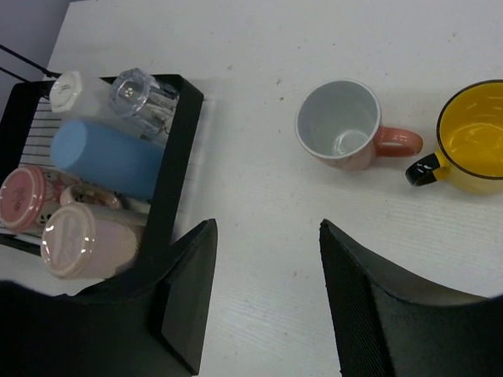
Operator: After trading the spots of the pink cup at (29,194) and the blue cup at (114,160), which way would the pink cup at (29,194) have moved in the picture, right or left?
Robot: Right
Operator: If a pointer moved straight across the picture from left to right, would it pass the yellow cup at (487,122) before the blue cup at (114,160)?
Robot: No
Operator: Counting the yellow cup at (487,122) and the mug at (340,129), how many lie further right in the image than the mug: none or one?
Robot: One
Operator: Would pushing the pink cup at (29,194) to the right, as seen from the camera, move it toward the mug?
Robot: Yes
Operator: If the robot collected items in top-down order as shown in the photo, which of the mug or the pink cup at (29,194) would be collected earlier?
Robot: The mug
